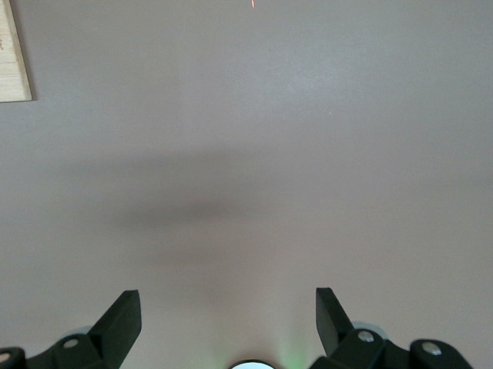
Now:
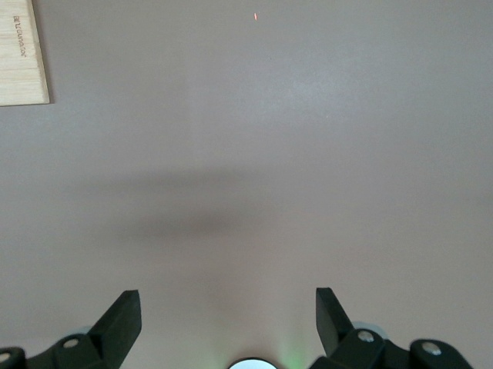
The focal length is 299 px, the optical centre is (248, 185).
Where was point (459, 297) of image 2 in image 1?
[463, 297]
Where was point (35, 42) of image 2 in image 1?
[12, 33]
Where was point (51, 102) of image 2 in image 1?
[33, 99]
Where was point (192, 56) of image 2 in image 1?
[185, 48]
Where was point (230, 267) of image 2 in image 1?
[229, 270]
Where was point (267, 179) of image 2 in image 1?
[267, 179]
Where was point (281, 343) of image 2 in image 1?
[281, 344]
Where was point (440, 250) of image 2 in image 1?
[445, 250]
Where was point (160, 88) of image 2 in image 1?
[151, 83]
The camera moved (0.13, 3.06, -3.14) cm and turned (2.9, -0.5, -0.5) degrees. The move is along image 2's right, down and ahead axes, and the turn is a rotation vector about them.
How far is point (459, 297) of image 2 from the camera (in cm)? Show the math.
In image 1: (463, 297)
Lens distortion: small
Corrected for the turn = (463, 297) rotated by (-2.9, 0.5, 0.5) degrees = (470, 317)
Disparity in y = 317 − 297 = 20 px
Pixels from centre = 317 − 185 = 132 px
Depth = (focal length × move down − pixels from centre × move ahead) ÷ disparity = (299 × 3.06 − 132 × (-3.14)) ÷ 20 = (914.94 − (-414.48)) ÷ 20 = 1329.42 ÷ 20 = 66.5 cm
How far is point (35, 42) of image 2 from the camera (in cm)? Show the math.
In image 1: (12, 33)
Lens distortion: small
Corrected for the turn = (12, 33) rotated by (-2.9, 0.5, 0.5) degrees = (23, 51)
Disparity in x = 23 − 35 = -12 px
Pixels from centre = 23 − 248 = -225 px
Depth = (focal length × move right − pixels from centre × move ahead) ÷ disparity = (299 × 0.13 − (-225) × (-3.14)) ÷ (-12) = (38.87 − 706.5) ÷ (-12) = -667.63 ÷ (-12) = 55.6 cm
